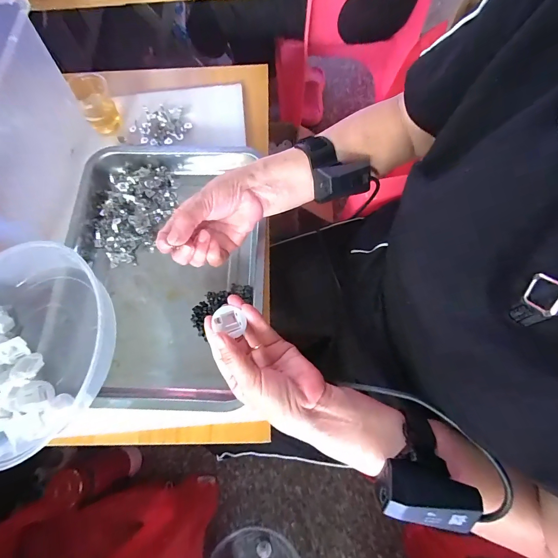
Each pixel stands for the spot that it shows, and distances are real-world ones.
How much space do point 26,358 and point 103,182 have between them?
0.267 meters

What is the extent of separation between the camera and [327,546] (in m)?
0.819

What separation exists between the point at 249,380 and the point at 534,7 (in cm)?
32.2

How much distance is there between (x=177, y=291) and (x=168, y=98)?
33.7 centimetres

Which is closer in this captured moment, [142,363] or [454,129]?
[454,129]

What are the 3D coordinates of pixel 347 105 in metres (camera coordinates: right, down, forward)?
(0.228, -0.581, 1.051)

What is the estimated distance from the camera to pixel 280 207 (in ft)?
1.252

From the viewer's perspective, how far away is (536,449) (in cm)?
19.5

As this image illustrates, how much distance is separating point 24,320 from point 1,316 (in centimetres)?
2.4

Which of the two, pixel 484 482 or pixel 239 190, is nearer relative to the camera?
pixel 484 482

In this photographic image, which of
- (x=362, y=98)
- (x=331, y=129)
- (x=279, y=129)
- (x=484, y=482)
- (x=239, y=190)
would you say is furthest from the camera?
(x=362, y=98)

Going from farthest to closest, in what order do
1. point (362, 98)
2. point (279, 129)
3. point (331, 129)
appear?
point (362, 98) > point (279, 129) > point (331, 129)

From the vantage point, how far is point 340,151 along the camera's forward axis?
37.7cm

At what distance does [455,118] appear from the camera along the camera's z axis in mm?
240

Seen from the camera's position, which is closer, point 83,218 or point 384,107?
point 384,107

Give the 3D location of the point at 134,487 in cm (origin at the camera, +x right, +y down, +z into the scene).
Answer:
(-35.8, 51.8, 78.0)

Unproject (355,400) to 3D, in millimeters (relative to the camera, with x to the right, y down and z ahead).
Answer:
(74, 118, 306)

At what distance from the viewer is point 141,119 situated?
1.718 ft

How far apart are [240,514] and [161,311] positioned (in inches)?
27.29

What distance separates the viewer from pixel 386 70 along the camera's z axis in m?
0.873

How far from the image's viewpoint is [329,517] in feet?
2.763

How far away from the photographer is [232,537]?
2.642 ft
